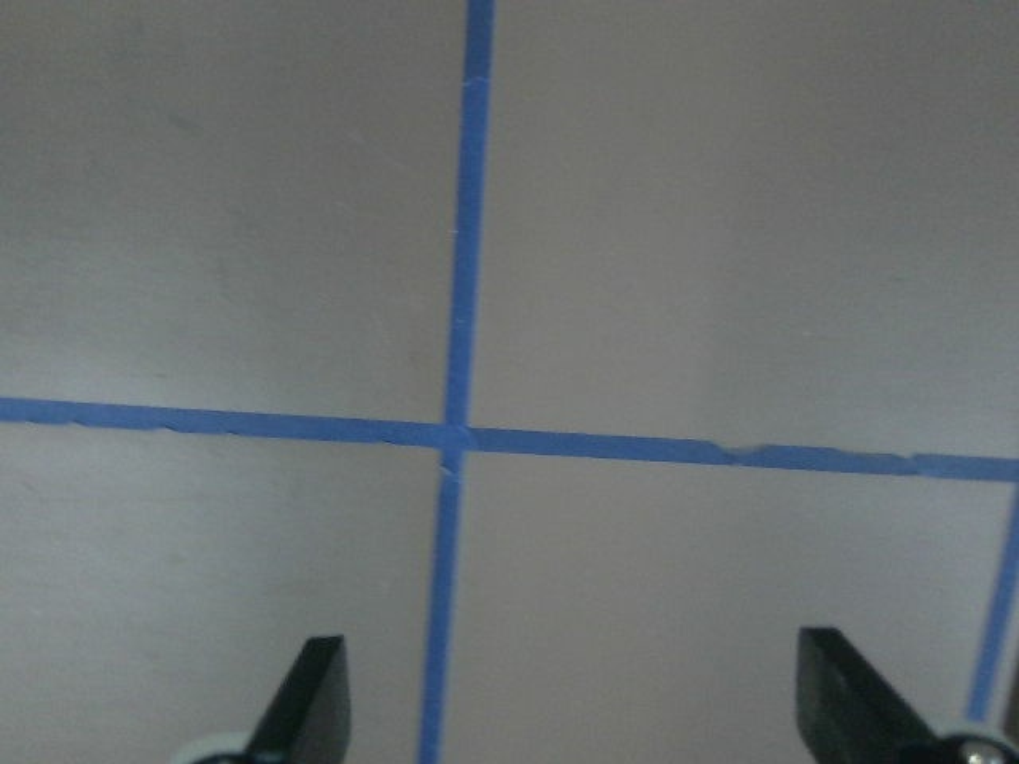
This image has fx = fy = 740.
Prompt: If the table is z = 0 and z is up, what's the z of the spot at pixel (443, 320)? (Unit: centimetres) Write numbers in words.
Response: Zero centimetres.

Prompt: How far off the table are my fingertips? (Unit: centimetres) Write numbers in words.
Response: Fourteen centimetres.

